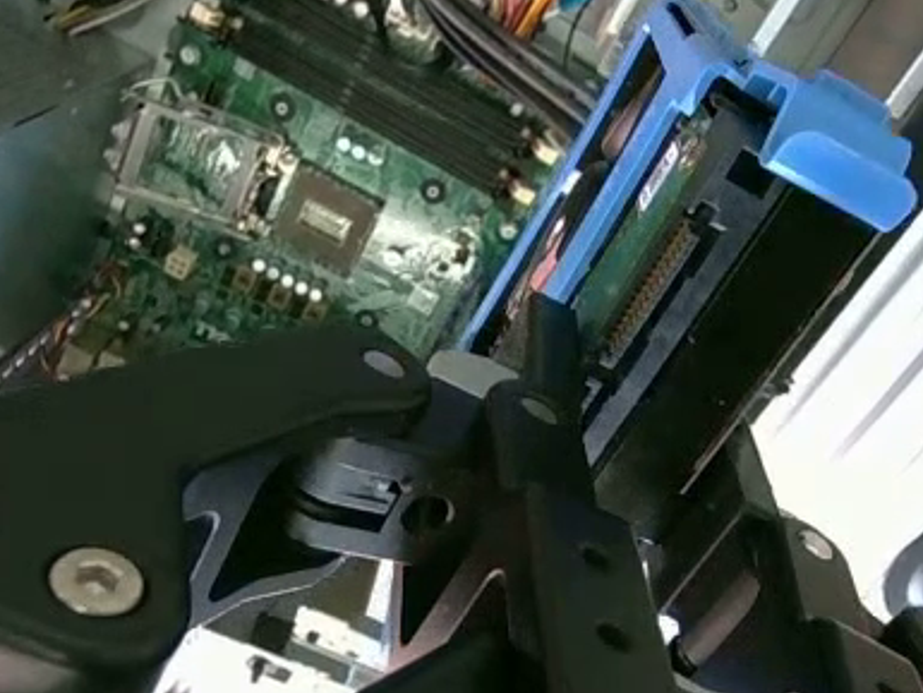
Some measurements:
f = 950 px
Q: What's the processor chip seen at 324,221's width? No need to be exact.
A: Something like 4 centimetres.
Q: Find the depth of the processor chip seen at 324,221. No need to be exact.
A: Approximately 44 centimetres.
